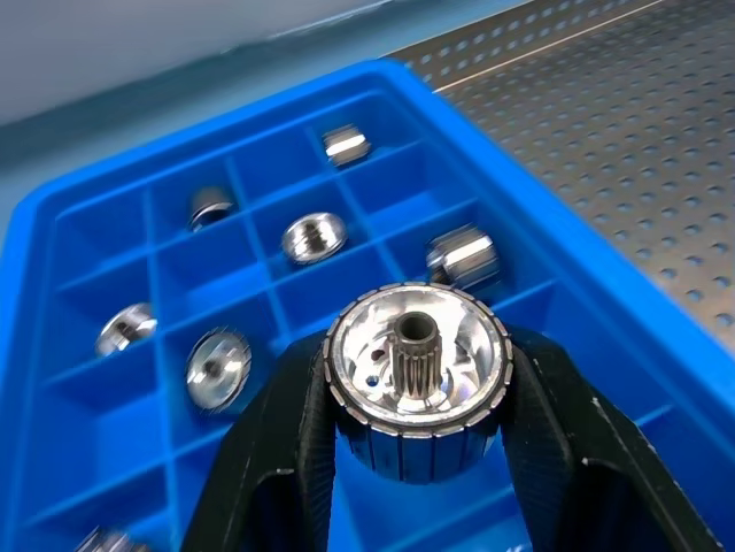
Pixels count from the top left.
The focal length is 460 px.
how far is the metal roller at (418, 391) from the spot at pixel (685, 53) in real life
Approximately 38.7 centimeters.
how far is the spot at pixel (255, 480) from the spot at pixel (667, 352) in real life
Approximately 12.3 centimeters.
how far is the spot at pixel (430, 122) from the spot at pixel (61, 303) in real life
Approximately 20.1 centimeters.
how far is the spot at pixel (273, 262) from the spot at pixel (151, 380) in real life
Approximately 8.1 centimeters.
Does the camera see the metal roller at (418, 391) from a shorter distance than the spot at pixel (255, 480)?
No
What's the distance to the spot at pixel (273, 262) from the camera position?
It's 24.0 centimeters away.
